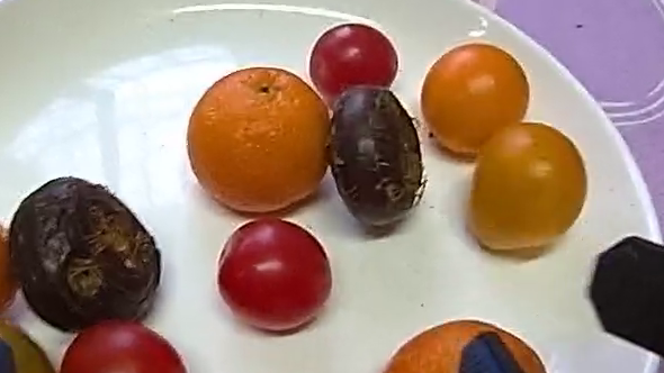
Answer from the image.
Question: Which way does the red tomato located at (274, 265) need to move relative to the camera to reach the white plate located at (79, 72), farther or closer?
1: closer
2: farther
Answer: 2

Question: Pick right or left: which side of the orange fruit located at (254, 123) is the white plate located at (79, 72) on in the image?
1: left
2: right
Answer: 1

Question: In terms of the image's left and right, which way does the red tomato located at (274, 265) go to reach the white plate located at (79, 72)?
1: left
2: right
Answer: 1

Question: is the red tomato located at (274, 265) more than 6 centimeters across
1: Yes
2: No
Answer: 2

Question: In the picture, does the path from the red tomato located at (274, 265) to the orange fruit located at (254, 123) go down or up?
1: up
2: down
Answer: 1

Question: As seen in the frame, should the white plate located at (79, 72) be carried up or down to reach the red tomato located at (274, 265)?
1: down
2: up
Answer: 1

